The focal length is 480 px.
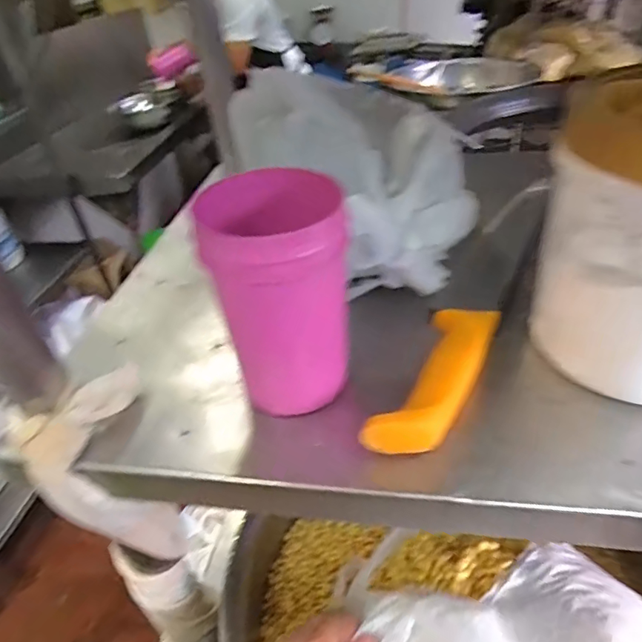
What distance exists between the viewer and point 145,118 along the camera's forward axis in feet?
7.248

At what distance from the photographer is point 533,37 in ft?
7.119

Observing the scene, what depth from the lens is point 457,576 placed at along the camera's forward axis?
410 mm

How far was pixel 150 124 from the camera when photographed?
2.242 m

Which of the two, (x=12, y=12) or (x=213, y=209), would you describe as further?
(x=12, y=12)

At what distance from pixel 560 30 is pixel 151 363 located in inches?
100.52

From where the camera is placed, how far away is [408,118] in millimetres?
451

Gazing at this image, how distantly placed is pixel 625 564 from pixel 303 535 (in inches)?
15.14

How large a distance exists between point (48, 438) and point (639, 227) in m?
0.353

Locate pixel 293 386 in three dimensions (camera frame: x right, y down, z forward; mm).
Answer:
(-17, 41, 303)

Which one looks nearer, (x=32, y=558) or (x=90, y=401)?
(x=90, y=401)

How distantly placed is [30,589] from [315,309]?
5.303ft

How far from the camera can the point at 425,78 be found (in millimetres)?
2292

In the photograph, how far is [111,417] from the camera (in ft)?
1.083

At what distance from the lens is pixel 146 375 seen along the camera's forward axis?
377mm

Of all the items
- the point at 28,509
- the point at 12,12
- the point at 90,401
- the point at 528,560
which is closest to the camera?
the point at 90,401

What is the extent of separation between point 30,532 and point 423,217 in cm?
157.0

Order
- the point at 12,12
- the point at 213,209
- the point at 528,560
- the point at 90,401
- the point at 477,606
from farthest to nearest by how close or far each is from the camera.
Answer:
the point at 12,12 > the point at 528,560 > the point at 477,606 > the point at 90,401 > the point at 213,209

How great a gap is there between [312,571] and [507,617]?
0.283 m

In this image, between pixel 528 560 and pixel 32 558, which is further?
pixel 32 558

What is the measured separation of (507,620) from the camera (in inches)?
14.14

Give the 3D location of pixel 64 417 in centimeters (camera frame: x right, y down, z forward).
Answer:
(-16.3, 6.2, 30.6)

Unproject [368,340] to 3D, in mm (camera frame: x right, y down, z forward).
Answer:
(39, 16, 400)
